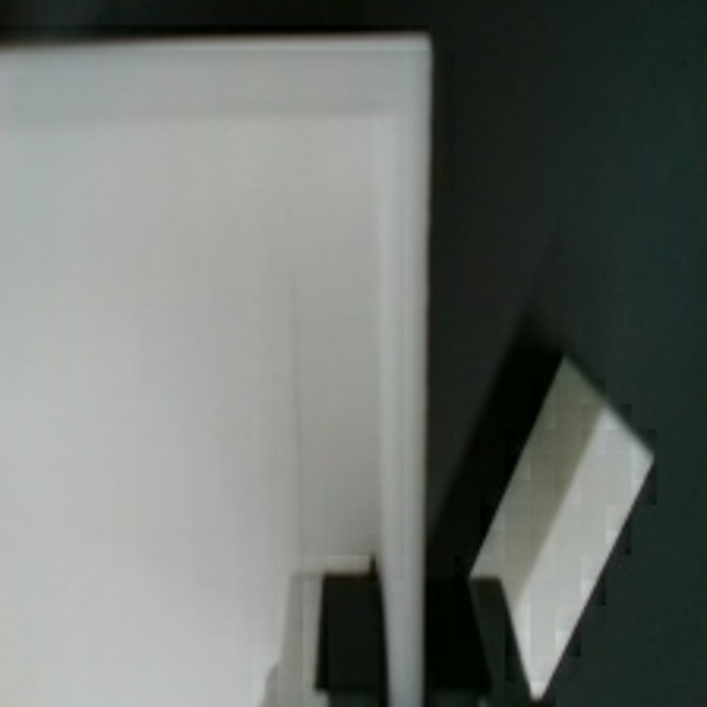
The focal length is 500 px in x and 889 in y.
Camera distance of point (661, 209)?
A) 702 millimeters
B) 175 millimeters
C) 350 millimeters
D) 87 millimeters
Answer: B
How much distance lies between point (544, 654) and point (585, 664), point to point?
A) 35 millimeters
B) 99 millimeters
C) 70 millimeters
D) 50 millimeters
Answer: D
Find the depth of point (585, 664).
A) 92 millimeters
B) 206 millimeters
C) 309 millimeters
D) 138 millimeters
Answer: B
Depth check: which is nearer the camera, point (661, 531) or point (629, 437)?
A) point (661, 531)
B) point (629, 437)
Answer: B
